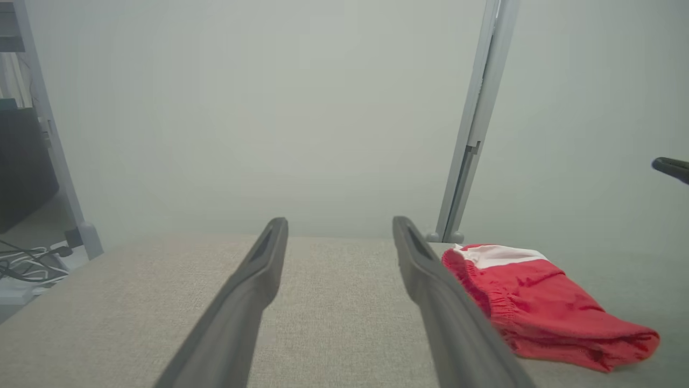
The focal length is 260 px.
The spot at pixel <619, 310> or the spot at pixel <264, 138>, which one's closer?
A: the spot at pixel <264, 138> B: the spot at pixel <619, 310>
B: the spot at pixel <619, 310>

Need to know how much deeper the spot at pixel <576, 16> is than the spot at pixel <431, 313>.
A: 48.6 centimetres B: 295.7 centimetres C: 88.7 centimetres D: 162.0 centimetres
A: 48.6 centimetres

Does the camera see the spot at pixel <109, 63> at a greater distance than the spot at pixel <582, 82>?
A: No B: Yes
A: No

How far from the spot at pixel <619, 310> is the spot at pixel <576, 16>?
A: 108.2 centimetres B: 37.3 centimetres C: 63.6 centimetres D: 184.0 centimetres
C: 63.6 centimetres

